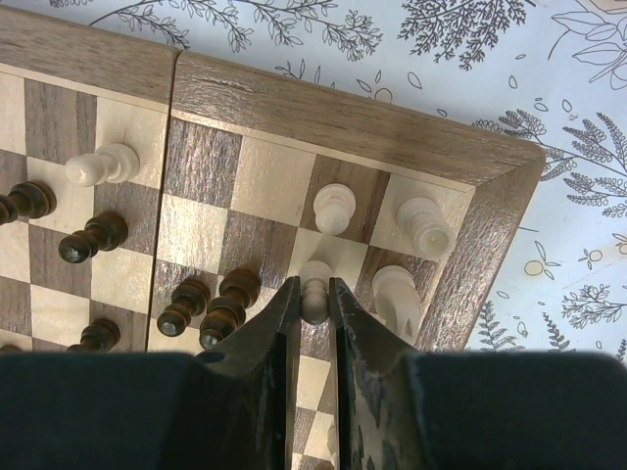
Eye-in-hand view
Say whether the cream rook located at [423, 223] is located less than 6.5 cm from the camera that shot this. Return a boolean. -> False
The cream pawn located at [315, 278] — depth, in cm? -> 15 cm
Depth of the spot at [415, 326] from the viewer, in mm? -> 128 mm
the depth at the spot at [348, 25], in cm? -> 16 cm
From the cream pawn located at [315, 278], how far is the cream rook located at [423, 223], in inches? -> 2 in
